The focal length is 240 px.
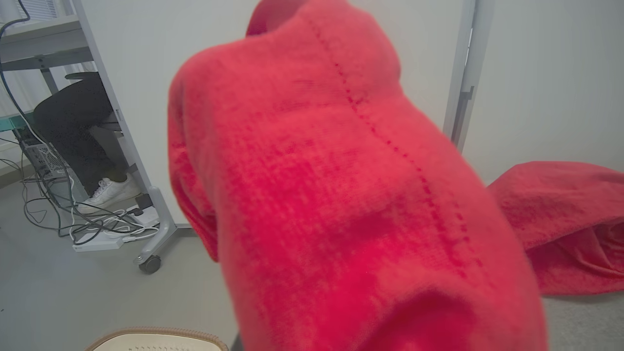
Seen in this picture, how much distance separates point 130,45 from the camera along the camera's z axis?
61.5cm

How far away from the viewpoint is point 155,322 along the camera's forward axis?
0.612 meters

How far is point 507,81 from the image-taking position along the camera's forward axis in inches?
24.39

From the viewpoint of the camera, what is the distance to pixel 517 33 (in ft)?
1.862

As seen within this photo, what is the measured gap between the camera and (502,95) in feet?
2.090

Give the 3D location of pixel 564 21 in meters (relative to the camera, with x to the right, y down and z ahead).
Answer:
(0.625, -0.376, 0.543)

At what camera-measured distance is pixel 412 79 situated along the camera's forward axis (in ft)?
2.086

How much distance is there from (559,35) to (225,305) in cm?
111.0

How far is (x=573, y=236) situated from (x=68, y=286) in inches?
46.93

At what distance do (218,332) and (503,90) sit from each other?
96.9cm

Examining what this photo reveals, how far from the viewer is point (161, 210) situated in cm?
86.2

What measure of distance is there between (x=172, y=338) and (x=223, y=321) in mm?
191

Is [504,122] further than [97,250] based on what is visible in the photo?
No

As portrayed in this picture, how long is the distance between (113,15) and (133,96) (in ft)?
0.667

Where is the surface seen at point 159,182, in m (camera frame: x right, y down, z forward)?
(-0.514, 0.026, 0.815)

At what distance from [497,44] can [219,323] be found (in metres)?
0.996

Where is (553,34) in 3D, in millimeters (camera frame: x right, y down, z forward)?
(608, -349, 559)

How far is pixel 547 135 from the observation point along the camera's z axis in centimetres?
67.2

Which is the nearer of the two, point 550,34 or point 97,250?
point 550,34

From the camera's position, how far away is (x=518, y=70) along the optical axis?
605 millimetres
